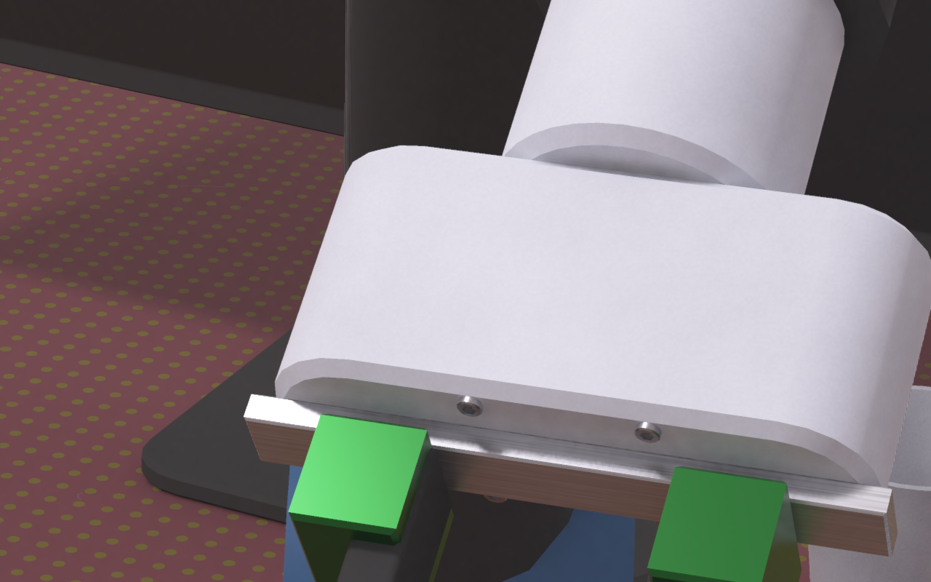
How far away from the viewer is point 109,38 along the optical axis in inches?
60.62

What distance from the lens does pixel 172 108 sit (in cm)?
187.3

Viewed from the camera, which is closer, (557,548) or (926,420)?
(557,548)

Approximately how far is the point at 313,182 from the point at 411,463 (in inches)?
42.68

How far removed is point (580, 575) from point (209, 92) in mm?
405

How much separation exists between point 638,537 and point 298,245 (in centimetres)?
31.8

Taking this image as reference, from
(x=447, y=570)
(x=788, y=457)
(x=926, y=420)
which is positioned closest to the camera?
(x=788, y=457)

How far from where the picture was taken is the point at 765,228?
728 mm

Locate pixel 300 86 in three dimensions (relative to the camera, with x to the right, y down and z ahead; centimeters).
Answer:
(-6.4, -7.9, 150.9)

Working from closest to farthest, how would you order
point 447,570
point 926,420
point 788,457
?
point 788,457
point 447,570
point 926,420

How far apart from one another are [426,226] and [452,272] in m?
0.012

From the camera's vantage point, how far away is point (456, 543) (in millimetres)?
1170

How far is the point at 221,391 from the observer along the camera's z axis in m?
1.570

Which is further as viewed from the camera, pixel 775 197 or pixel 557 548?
pixel 557 548

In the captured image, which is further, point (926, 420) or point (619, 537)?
point (926, 420)

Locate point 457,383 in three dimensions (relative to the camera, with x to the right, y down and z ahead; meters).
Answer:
(-0.001, 0.017, 0.720)

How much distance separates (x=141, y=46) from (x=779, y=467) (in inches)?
33.56

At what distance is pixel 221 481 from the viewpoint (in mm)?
1497

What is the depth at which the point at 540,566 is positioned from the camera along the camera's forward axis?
1185 millimetres

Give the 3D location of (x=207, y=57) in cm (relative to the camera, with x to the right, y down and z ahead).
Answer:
(-10.0, -9.1, 152.3)

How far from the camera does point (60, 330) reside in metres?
1.640

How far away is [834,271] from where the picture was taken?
720 millimetres

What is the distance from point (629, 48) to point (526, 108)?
0.024 metres
